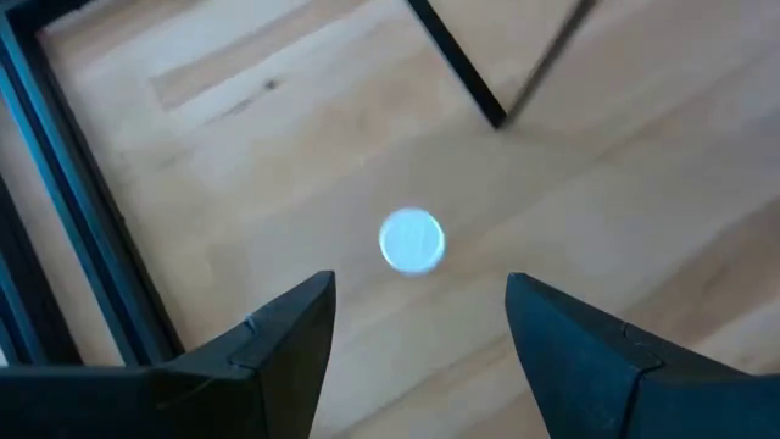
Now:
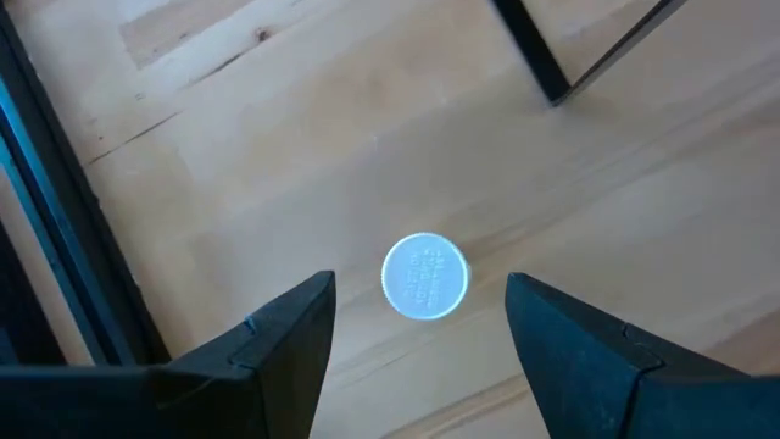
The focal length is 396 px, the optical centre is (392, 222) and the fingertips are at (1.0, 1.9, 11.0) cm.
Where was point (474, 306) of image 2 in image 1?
[450, 290]
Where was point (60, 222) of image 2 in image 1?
[97, 236]
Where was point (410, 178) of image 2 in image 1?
[391, 191]
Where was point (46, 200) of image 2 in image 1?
[85, 217]
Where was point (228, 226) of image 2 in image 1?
[240, 235]
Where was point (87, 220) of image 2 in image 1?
[116, 235]
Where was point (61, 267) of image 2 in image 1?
[95, 275]
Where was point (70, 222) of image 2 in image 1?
[105, 235]
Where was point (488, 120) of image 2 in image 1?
[449, 143]
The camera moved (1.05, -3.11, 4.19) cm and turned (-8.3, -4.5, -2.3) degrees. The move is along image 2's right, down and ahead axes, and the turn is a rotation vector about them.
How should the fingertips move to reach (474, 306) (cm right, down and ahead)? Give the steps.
Match in image 1: (450, 290)
Lens distortion: small
With the camera's turn undone = (450, 290) rotated by (8.3, 4.5, 2.3) degrees = (480, 235)
Parallax in y = 235 - 306 = -71 px
Pixels from centre = 235 - 222 = 13 px
Depth = (focal length * move down - pixels from centre * move ahead) / parallax = (396 * (-3.11) - 13 * 4.19) / (-71) = (-1231.56 - 54.47) / (-71) = -1286.03 / (-71) = 18.1 cm
Right of the camera = (x - centre x) * depth / focal length = (474 - 392) * 18.1 / 396 = 3.7 cm
Down from the camera = (y - centre y) * depth / focal length = (306 - 222) * 18.1 / 396 = 3.8 cm
From the fingertips = (right, down, depth) - fingertips = (3.7, 3.8, 18.1) - (1.0, 1.9, 11.0) = (2.7, 1.9, 7.1) cm
If I closed now, would that point be between the fingertips? no
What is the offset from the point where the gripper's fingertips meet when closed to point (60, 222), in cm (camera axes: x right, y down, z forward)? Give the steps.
Match in image 1: (97, 236)
Lens distortion: small
With the camera's turn undone = (97, 236) rotated by (8.3, 4.5, 2.3) degrees = (142, 168)
Parallax in x = 142 - 60 = 82 px
Pixels from centre = 142 - 392 = -250 px
Depth = (focal length * move right - pixels from centre * move ahead) / parallax = (396 * 1.05 - (-250) * 4.19) / 82 = (415.8 - (-1047.5)) / 82 = 1463.3 / 82 = 17.8 cm
Right of the camera ~ -15.1 cm
Down from the camera ~ 0.0 cm
From the fingertips = (right, down, depth) - fingertips = (-15.1, 0.0, 17.8) - (1.0, 1.9, 11.0) = (-16.1, -1.9, 6.8) cm
If I closed now, would that point be between the fingertips? no
